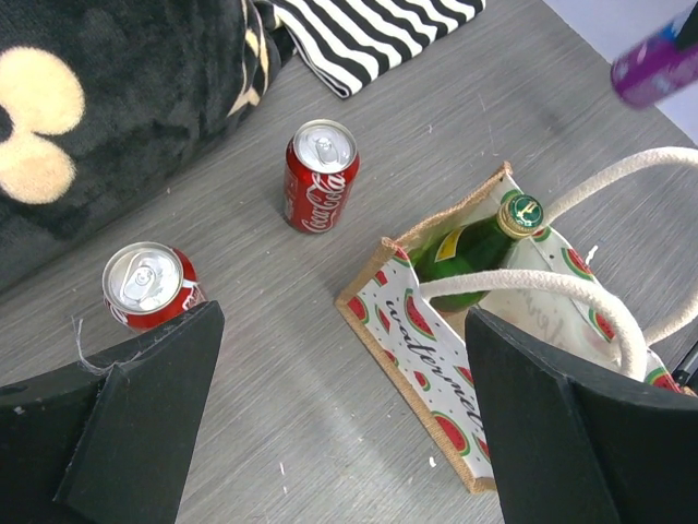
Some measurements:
How far back from the lens is the red can @ (147, 286)?
=> Approx. 11.6 inches.
How far back from the lens is the surface at (313, 69)?
=> Approx. 20.7 inches.
How far back from the lens is the surface at (638, 223)?
=> Approx. 21.1 inches.
How far back from the lens is the surface at (485, 146)?
=> Approx. 21.1 inches.
How far back from the lens is the surface at (177, 44)?
=> Approx. 11.7 inches.
